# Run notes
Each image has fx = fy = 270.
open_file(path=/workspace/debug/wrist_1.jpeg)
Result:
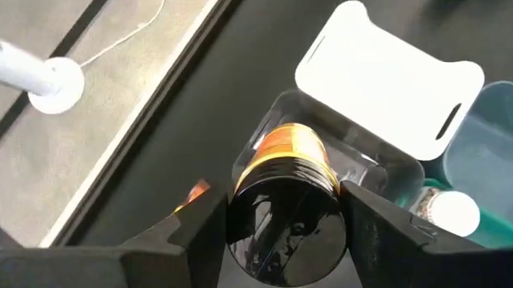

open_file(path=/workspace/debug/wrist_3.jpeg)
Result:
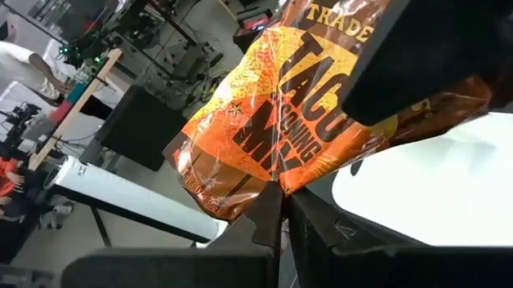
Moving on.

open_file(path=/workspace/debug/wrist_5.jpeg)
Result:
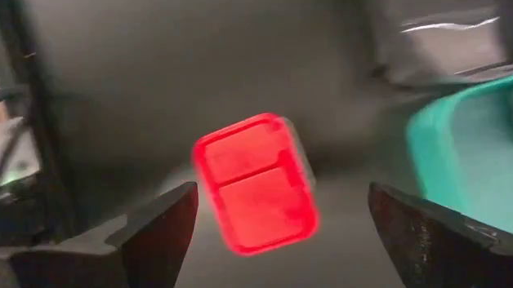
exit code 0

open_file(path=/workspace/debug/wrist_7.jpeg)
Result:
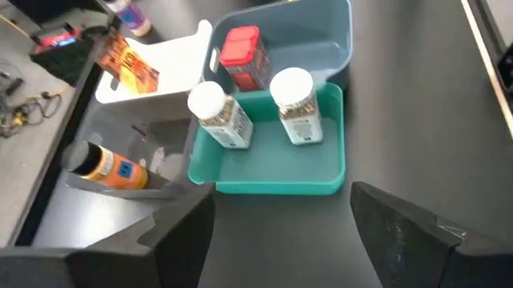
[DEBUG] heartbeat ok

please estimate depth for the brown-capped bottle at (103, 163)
~353 millimetres
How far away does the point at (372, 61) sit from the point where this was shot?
~389 millimetres
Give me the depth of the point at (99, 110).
~426 millimetres
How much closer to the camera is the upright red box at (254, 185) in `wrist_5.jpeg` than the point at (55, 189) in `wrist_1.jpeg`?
299 millimetres
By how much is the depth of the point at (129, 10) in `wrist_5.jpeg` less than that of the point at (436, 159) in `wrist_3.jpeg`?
68 millimetres
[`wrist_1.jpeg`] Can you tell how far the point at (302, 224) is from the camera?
~91 millimetres
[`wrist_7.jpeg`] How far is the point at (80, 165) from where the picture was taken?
~329 millimetres
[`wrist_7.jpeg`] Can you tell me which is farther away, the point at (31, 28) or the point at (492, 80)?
The point at (31, 28)
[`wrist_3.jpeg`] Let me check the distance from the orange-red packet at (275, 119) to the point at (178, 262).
~75 millimetres
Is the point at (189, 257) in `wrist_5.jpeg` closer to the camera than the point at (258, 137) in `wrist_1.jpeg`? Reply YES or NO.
YES
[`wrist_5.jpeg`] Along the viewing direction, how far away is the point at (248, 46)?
~207 millimetres
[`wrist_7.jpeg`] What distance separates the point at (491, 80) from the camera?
~320 millimetres
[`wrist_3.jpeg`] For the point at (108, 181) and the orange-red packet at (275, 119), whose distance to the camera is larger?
The point at (108, 181)
